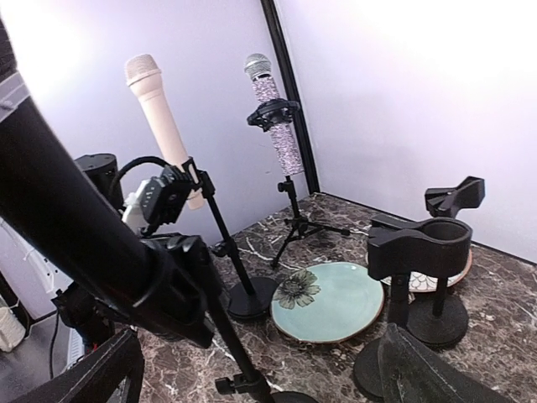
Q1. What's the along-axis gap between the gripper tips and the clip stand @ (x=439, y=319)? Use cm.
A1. 18 centimetres

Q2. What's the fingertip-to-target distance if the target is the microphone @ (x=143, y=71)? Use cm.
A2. 35 centimetres

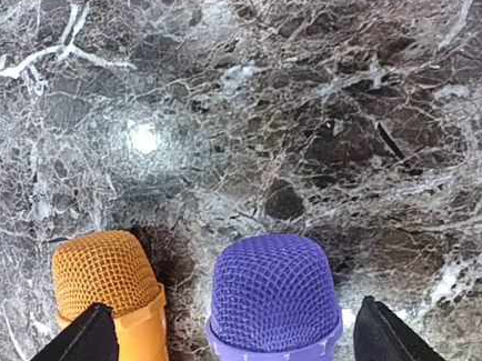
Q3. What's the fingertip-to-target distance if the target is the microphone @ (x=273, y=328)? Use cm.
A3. 2 centimetres

